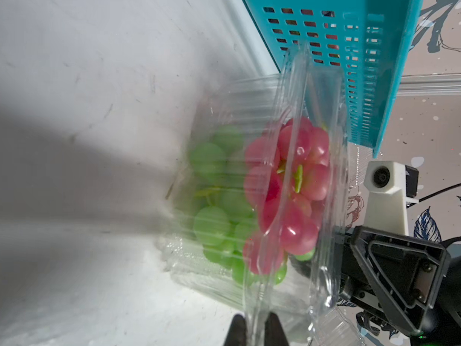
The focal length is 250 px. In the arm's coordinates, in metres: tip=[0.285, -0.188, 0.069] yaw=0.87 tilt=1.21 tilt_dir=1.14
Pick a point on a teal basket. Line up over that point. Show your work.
Teal basket: pixel (343, 6)
Going straight down, the gripper lands at: (139, 288)
Error right in the image ≈ 0.094 m
Error up in the image ≈ 0.129 m
Image right, in the arm's axes = (cos(yaw), sin(yaw)) = (cos(0.87), sin(0.87)) = (0.645, 0.764)
Image up, in the arm's axes = (-sin(yaw), cos(yaw)) = (-0.764, 0.645)
Move = error right · image right + error up · image up = 0.094 · (0.645, 0.764) + 0.129 · (-0.764, 0.645) = (-0.038, 0.155) m
Target = tip + move = (0.285, -0.188) + (-0.038, 0.155) = (0.247, -0.033) m
Distance to move = √((-0.038)² + 0.155²) = 0.160 m
Already lined up (within 0.02 m)? 0.160 ≥ 0.02, so no
